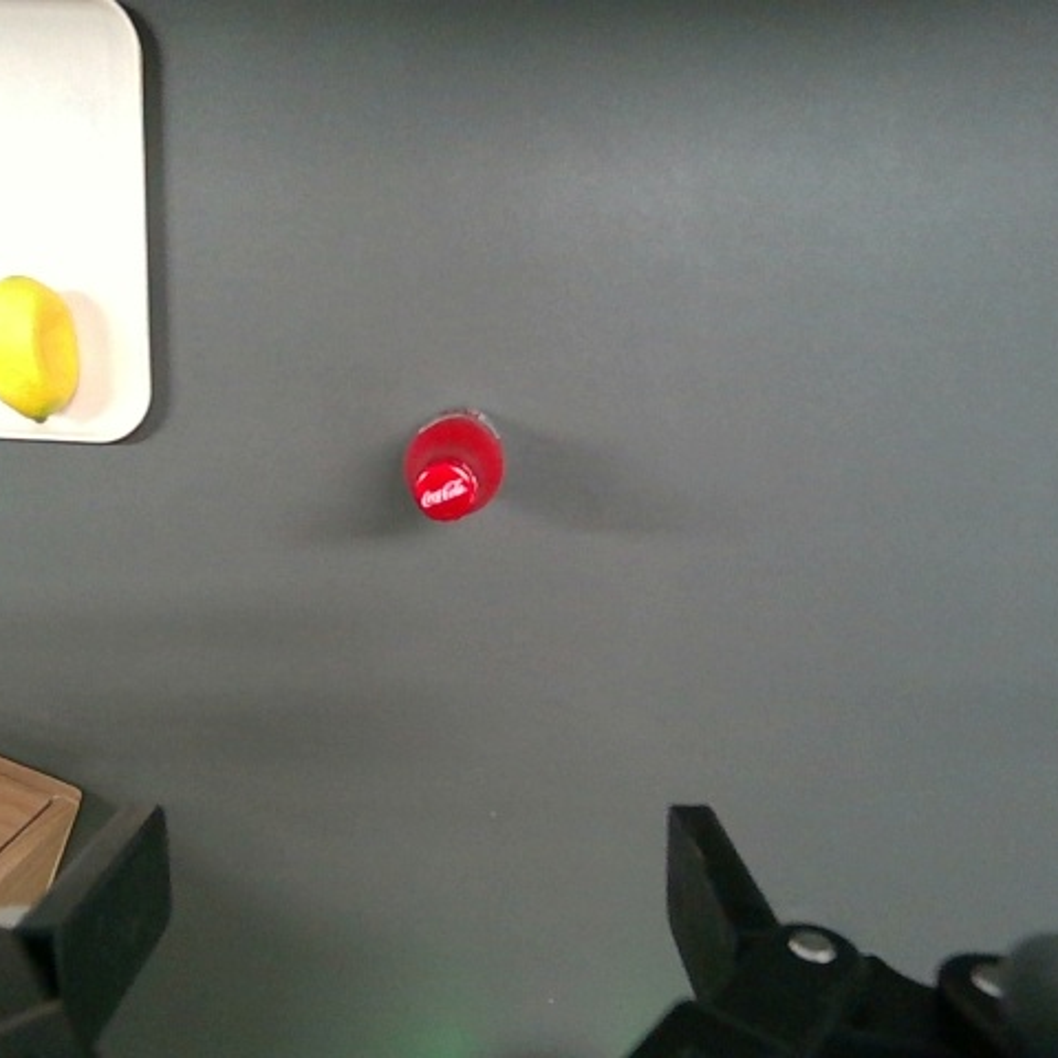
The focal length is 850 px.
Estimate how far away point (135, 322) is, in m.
0.531
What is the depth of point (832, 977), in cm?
9.0
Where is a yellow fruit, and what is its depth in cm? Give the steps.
Location: (27, 351)
Edges: (27, 278), (27, 415)
Size in pixels = 415 − 278 = 137 px
Real size ≈ 8.1 cm
Distance = focal length × real size / size in pixels = 850 × 8.1 / 137 = 50.3 cm
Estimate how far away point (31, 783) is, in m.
0.584
